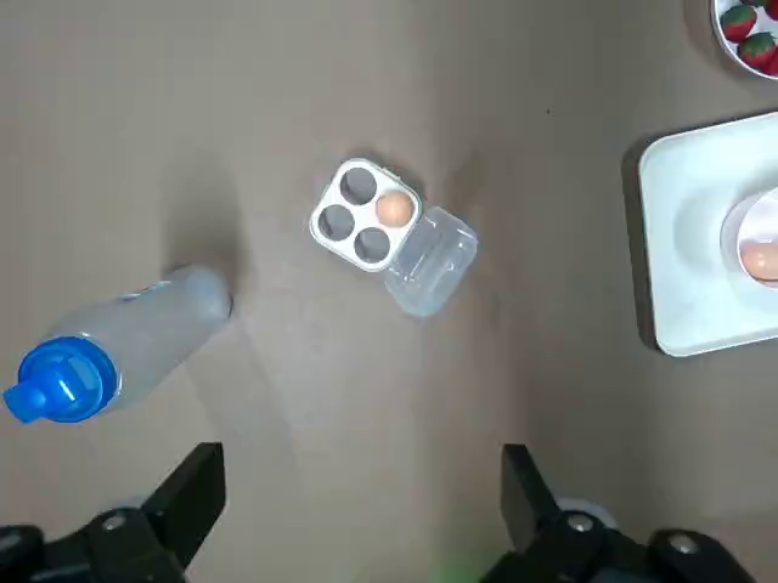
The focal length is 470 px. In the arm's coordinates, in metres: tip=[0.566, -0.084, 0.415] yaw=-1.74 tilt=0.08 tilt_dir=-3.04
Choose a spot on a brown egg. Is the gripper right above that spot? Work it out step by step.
Brown egg: at (395, 205)
Spot straight below the gripper: (382, 274)
Offset right in the image ~ 0.015 m
Offset up in the image ~ 0.077 m
Image right, in the arm's axes = (cos(yaw), sin(yaw)) = (cos(-1.74), sin(-1.74)) = (-0.168, -0.986)
Image up, in the arm's axes = (-sin(yaw), cos(yaw)) = (0.986, -0.168)
Move = offset right * image right + offset up * image up = 0.015 * (-0.168, -0.986) + 0.077 * (0.986, -0.168) = (0.073, -0.028) m
Target = tip + move = (0.566, -0.084) + (0.073, -0.028) = (0.639, -0.112) m
Distance to move = sqrt(0.073**2 + (-0.028)**2) = 0.078 m
Lined up (within 0.02 m)? 0.078 >= 0.02, so no
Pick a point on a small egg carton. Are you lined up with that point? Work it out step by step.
Small egg carton: at (344, 224)
Spot straight below the gripper: (382, 274)
Offset right in the image ~ -0.042 m
Offset up in the image ~ 0.057 m
Image right, in the arm's axes = (cos(yaw), sin(yaw)) = (cos(-1.74), sin(-1.74)) = (-0.168, -0.986)
Image up, in the arm's axes = (-sin(yaw), cos(yaw)) = (0.986, -0.168)
Move = offset right * image right + offset up * image up = -0.042 * (-0.168, -0.986) + 0.057 * (0.986, -0.168) = (0.063, 0.032) m
Target = tip + move = (0.566, -0.084) + (0.063, 0.032) = (0.629, -0.052) m
Distance to move = sqrt(0.063**2 + 0.032**2) = 0.071 m
Lined up (within 0.02 m)? 0.071 >= 0.02, so no
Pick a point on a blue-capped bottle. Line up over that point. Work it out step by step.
Blue-capped bottle: at (106, 355)
Spot straight below the gripper: (382, 274)
Offset right in the image ~ -0.199 m
Offset up in the image ~ -0.027 m
Image right, in the arm's axes = (cos(yaw), sin(yaw)) = (cos(-1.74), sin(-1.74)) = (-0.168, -0.986)
Image up, in the arm's axes = (-sin(yaw), cos(yaw)) = (0.986, -0.168)
Move = offset right * image right + offset up * image up = -0.199 * (-0.168, -0.986) + (-0.027) * (0.986, -0.168) = (0.007, 0.201) m
Target = tip + move = (0.566, -0.084) + (0.007, 0.201) = (0.573, 0.117) m
Distance to move = sqrt(0.007**2 + 0.201**2) = 0.201 m
Lined up already (within 0.02 m)? 0.201 >= 0.02, so no
